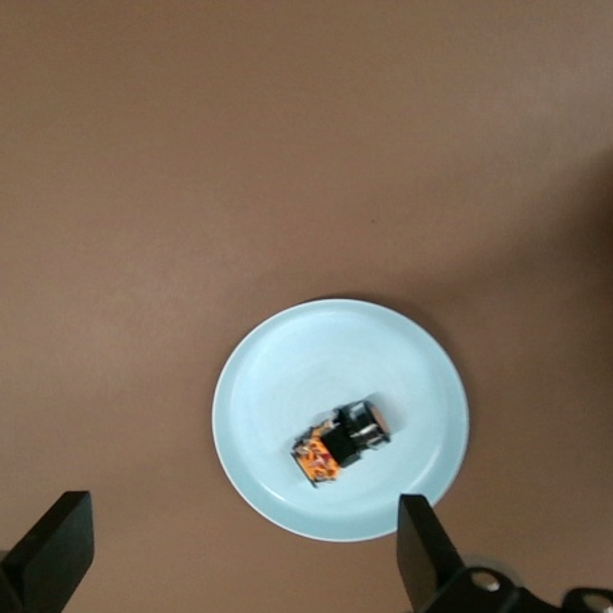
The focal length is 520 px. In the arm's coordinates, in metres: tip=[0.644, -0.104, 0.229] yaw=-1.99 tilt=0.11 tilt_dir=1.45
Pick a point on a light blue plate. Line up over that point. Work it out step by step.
Light blue plate: at (322, 354)
Going straight down, the gripper lands at: (298, 371)
Gap right in the image: about 0.018 m
Gap up in the image: about 0.013 m
Image right, in the arm's axes = (cos(yaw), sin(yaw)) = (cos(-1.99), sin(-1.99)) = (-0.407, -0.913)
Image up, in the arm's axes = (-sin(yaw), cos(yaw)) = (0.913, -0.407)
Move = gap right * image right + gap up * image up = 0.018 * (-0.407, -0.913) + 0.013 * (0.913, -0.407) = (0.005, -0.022) m
New position = tip + move = (0.644, -0.104) + (0.005, -0.022) = (0.649, -0.126) m
Length of the move = sqrt(0.005^2 + (-0.022)^2) = 0.023 m
Lined up before moving (within 0.02 m)? 0.023 >= 0.02, so no
